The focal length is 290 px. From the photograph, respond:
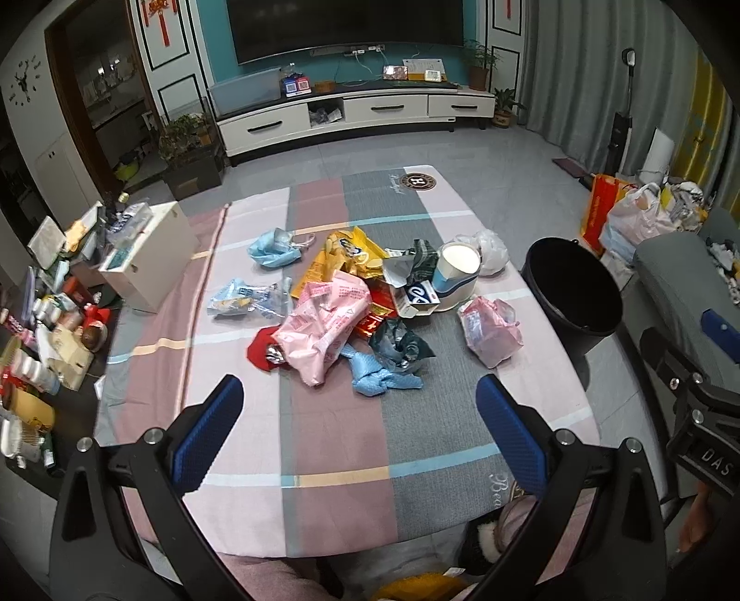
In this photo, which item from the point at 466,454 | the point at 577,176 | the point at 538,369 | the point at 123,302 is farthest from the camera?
the point at 577,176

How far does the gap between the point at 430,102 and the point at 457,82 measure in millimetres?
500

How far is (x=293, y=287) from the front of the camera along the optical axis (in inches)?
17.42

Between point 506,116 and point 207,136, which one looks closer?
point 207,136

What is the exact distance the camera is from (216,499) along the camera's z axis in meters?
0.25

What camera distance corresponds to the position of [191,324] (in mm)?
409

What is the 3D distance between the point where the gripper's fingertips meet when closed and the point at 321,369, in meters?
0.20

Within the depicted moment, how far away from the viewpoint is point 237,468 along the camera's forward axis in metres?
0.28

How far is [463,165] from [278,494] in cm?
176.0

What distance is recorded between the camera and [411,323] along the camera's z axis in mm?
385

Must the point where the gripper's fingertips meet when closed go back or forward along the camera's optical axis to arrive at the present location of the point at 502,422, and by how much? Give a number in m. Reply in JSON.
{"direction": "back", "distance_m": 0.044}

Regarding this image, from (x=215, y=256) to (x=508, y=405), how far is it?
0.55m

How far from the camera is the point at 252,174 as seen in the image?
63.80 inches

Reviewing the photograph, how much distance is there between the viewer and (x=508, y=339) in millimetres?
301

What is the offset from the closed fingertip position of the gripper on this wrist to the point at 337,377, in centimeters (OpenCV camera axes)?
(-2.6, 6.5, 21.5)

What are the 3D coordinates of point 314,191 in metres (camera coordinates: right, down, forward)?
(-0.100, -0.241, 0.611)

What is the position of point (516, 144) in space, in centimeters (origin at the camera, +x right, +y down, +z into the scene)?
(124.6, -120.7, 175.7)

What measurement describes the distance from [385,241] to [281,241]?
0.18 metres

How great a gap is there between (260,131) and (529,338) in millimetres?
1919

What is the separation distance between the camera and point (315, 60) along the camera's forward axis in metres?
1.49

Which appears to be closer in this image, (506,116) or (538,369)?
(538,369)

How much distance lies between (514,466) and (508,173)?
71.50 inches

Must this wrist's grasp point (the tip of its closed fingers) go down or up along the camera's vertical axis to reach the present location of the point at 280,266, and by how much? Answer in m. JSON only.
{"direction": "up", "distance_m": 0.088}

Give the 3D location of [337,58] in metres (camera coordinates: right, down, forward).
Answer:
(-0.152, -1.717, 1.500)

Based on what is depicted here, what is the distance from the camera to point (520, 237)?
3.580 ft

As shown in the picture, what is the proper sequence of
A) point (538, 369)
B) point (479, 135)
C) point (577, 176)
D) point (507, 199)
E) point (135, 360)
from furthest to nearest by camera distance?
point (479, 135) > point (577, 176) > point (507, 199) > point (135, 360) > point (538, 369)

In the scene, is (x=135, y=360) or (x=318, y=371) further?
(x=135, y=360)
